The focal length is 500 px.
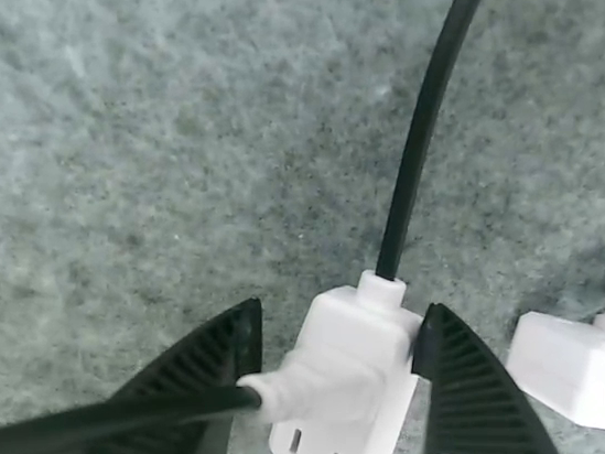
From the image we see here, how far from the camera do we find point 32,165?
12.5cm

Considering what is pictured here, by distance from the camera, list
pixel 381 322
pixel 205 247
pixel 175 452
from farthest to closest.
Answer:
1. pixel 205 247
2. pixel 381 322
3. pixel 175 452

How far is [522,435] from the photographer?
0.083 m

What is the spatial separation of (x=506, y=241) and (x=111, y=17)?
117 mm

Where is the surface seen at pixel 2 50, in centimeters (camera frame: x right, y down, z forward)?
(-7.0, -4.1, 11.7)

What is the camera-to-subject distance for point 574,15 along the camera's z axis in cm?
12.2

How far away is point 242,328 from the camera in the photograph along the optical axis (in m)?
0.115

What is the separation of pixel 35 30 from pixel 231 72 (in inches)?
1.78

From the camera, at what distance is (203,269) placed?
0.137m

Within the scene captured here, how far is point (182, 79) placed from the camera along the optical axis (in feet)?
0.397

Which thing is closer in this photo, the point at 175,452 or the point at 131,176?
the point at 175,452

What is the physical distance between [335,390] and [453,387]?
0.98 inches

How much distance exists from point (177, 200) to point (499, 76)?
8.8cm

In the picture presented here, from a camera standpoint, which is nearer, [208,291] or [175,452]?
[175,452]

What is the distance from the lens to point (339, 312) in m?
0.118

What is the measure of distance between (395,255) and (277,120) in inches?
1.76

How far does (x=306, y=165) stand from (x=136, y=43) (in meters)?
0.050

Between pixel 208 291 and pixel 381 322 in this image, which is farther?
pixel 208 291

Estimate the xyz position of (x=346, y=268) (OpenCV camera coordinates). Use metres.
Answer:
(0.012, 0.012, 0.140)

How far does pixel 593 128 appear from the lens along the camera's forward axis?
0.132 m

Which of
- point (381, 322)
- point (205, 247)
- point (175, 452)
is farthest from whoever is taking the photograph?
point (205, 247)

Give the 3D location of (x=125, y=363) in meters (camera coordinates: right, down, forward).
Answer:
(-0.052, 0.040, 0.145)

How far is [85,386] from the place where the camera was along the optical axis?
147mm
